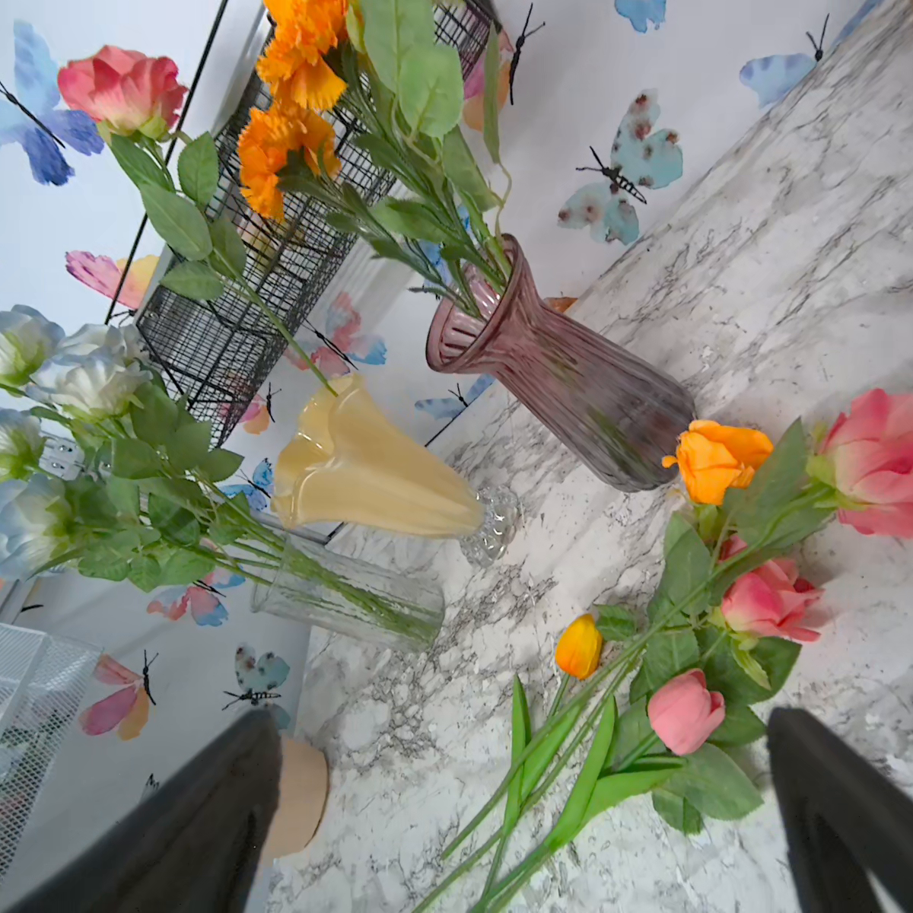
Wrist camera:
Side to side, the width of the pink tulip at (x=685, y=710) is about 4 centimeters.
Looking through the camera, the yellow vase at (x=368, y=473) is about 44 centimeters away.
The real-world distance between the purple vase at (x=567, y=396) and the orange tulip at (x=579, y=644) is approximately 18 centimeters.
